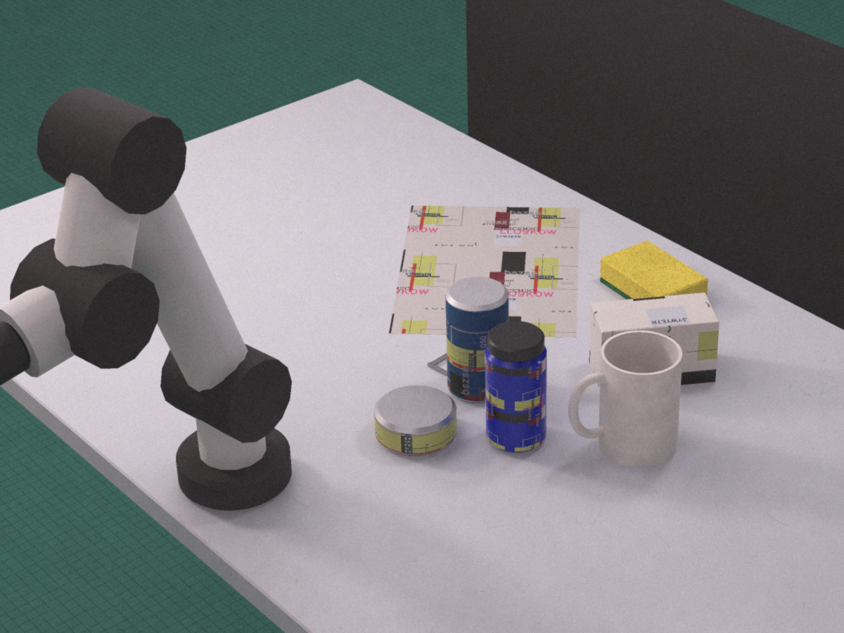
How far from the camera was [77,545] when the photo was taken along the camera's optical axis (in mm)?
3120

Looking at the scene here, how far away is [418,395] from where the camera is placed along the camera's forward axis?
1996 mm

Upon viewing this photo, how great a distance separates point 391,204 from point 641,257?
0.358m

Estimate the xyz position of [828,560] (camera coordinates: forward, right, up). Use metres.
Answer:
(1.808, 0.382, -0.230)

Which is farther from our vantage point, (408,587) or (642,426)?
(642,426)

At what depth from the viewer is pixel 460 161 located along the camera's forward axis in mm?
2511

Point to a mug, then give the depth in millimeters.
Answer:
[635, 399], 1895 millimeters

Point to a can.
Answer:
(470,333)

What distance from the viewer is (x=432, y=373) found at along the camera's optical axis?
2.092 meters

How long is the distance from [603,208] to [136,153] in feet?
2.977

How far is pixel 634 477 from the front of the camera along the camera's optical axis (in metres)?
1.926

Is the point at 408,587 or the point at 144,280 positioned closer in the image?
the point at 144,280

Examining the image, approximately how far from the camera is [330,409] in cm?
204.0

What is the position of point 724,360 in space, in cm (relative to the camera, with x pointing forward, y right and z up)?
(209.9, 33.0, -4.8)

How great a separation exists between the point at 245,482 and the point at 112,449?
18.6cm

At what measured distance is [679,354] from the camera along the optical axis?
191.2cm

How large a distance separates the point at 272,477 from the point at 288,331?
0.313 metres

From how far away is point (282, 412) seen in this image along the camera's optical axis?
188.7 cm

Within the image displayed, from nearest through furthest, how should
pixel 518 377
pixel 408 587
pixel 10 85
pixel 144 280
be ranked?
pixel 144 280 < pixel 408 587 < pixel 518 377 < pixel 10 85
